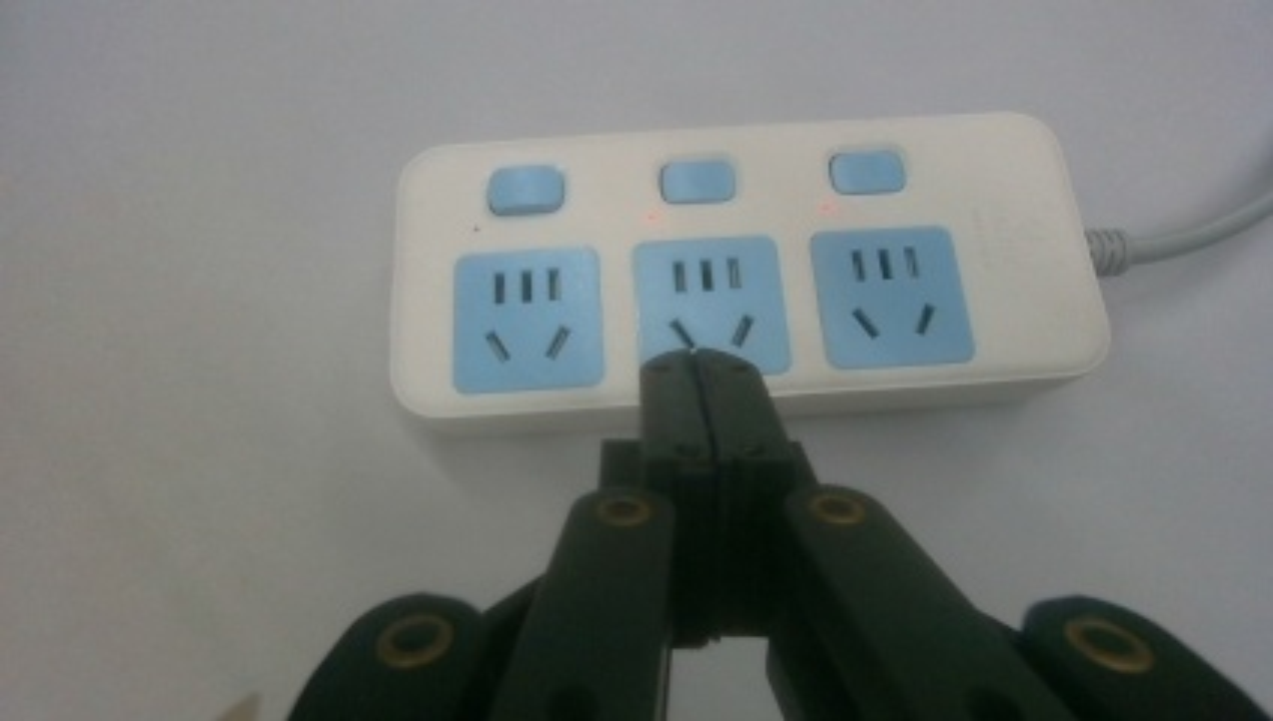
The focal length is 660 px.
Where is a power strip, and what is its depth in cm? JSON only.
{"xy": [845, 250], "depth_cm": 15.5}
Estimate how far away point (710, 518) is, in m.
0.081
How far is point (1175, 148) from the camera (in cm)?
19.6
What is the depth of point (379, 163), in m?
0.196
